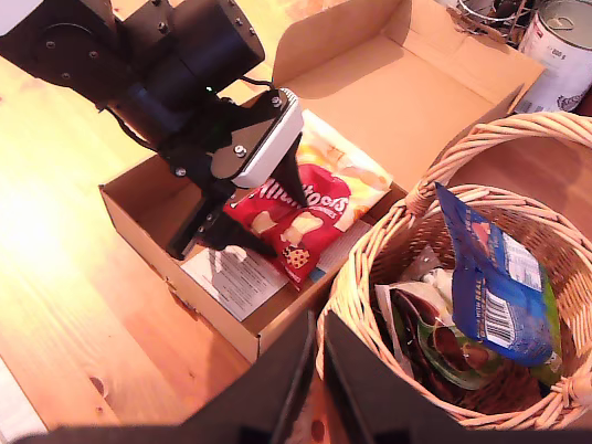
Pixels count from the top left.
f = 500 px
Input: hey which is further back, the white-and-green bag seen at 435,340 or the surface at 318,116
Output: surface at 318,116
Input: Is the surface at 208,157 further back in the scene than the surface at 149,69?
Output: yes
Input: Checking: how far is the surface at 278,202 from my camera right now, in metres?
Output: 0.448
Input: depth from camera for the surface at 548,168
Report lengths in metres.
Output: 0.592
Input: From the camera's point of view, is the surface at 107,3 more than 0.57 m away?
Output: no
